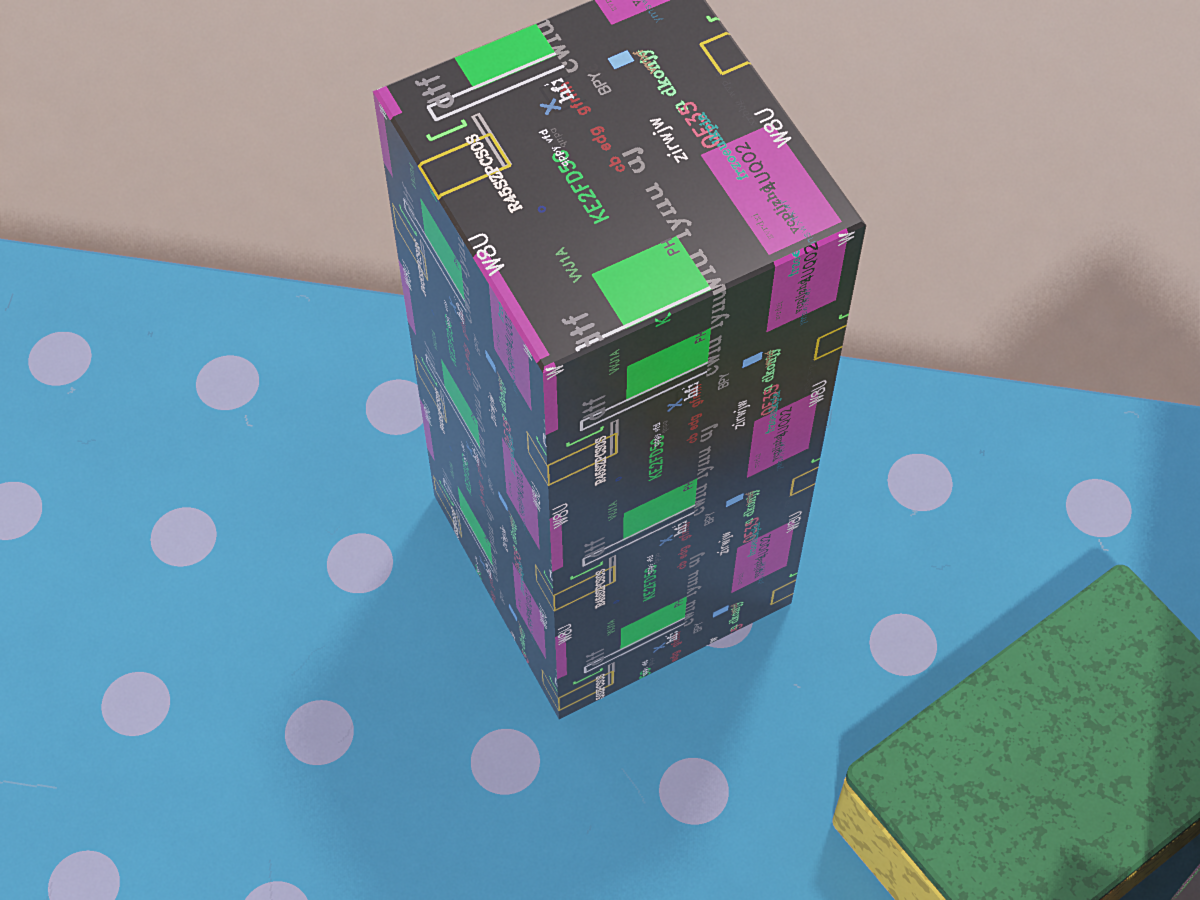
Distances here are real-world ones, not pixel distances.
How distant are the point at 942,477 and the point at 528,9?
48.1 cm

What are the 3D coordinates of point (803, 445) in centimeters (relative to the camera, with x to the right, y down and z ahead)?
(4.7, -0.1, 48.3)

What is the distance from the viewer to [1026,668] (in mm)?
517

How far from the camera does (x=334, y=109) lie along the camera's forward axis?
1.092 metres

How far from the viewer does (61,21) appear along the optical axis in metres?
1.064

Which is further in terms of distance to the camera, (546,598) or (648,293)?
(546,598)

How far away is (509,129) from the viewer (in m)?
0.419

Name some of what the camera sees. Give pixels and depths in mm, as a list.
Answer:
- box (618, 329): 397 mm

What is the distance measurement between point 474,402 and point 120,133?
732 millimetres

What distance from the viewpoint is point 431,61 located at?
1.044 m

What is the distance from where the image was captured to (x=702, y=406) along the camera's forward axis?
1.442 ft

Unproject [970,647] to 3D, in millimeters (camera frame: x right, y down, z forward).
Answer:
(99, 53, 563)

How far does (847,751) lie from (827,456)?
0.088 meters

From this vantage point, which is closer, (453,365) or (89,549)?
(453,365)

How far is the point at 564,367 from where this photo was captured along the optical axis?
1.298 ft

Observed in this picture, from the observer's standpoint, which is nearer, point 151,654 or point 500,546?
point 500,546

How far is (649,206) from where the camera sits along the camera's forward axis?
41.0 centimetres

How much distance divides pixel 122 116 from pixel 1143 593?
0.751 metres
